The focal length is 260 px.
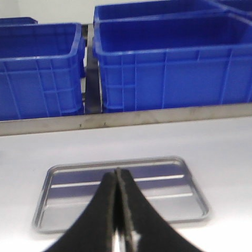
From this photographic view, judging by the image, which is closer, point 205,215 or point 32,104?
point 205,215

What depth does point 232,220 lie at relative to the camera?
33.4 cm

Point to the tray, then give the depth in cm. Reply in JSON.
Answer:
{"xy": [177, 183], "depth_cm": 39.6}

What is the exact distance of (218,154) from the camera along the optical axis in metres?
0.47

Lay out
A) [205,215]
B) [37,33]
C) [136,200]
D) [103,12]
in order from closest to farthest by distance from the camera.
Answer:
[136,200]
[205,215]
[37,33]
[103,12]

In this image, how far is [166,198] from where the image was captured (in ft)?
1.22

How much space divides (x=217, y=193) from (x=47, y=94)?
361 millimetres

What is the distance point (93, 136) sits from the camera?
21.03 inches

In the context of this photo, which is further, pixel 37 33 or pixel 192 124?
pixel 37 33

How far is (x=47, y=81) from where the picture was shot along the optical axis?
0.50 meters

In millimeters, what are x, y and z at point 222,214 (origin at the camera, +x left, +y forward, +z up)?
(-125, 345, -114)

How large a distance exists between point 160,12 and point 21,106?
0.59 meters

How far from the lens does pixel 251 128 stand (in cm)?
54.3

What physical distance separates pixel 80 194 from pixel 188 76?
314 millimetres

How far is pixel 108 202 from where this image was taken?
8.6 centimetres

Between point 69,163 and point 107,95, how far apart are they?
0.16 meters

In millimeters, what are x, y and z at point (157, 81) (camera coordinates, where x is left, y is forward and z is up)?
(-64, 525, 90)

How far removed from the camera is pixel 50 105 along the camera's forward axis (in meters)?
0.53
